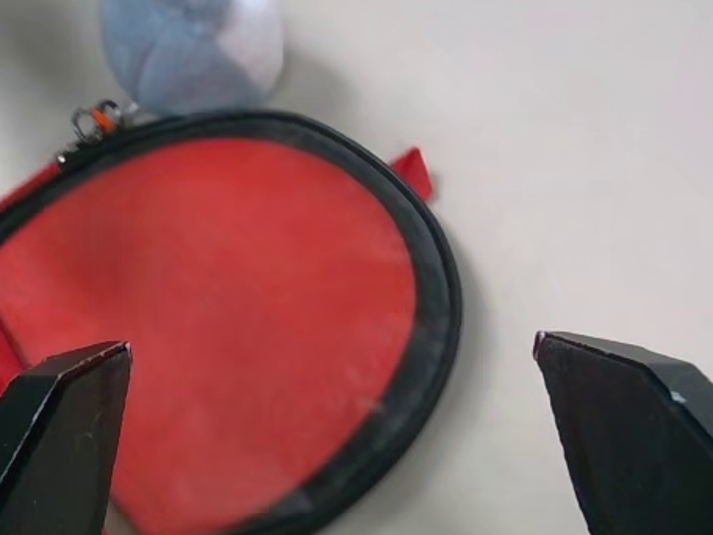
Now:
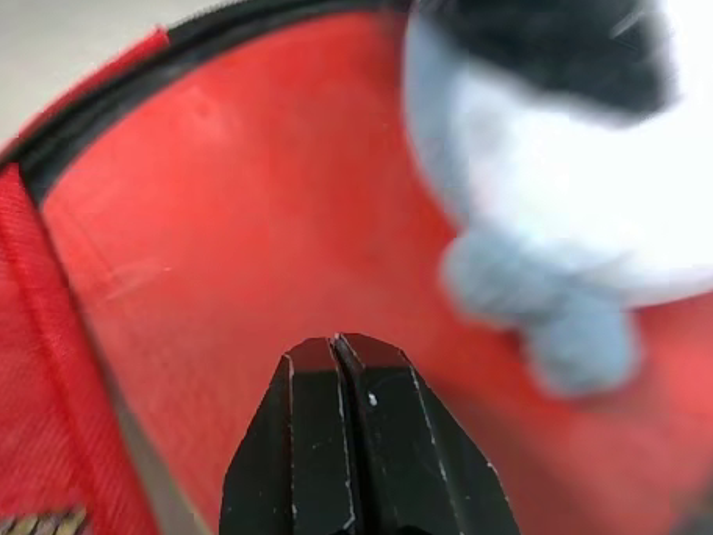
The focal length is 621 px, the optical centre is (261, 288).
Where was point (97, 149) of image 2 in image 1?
[19, 243]
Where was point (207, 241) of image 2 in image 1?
[94, 298]
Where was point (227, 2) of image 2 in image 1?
[105, 137]
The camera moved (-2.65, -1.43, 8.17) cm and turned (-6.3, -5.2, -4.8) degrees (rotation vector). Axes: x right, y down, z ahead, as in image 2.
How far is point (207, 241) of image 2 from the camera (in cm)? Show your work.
Same point in image 1: (94, 298)
Lens distortion: small
With the camera's turn undone = (94, 298) rotated by (6.3, 5.2, 4.8) degrees = (155, 219)
Parallax in x = 155 - 207 = -52 px
Pixels from centre = 155 - 261 = -106 px
Depth = (focal length · move right - pixels from centre · move ahead) / parallax = (621 · (-2.65) - (-106) · 8.17) / (-52) = (-1645.65 - (-866.02)) / (-52) = -779.63 / (-52) = 15.0 cm
